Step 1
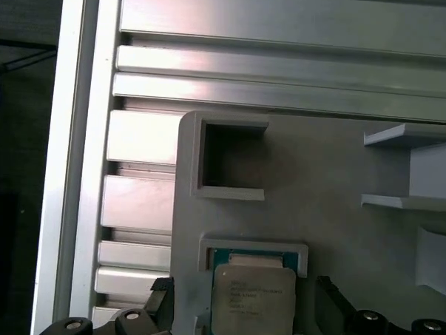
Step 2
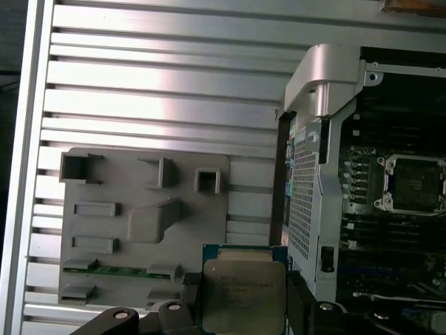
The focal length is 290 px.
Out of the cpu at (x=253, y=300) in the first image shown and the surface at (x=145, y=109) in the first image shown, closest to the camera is the cpu at (x=253, y=300) in the first image shown.
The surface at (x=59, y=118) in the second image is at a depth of 0.41 m.
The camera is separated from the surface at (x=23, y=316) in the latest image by 0.40 m.
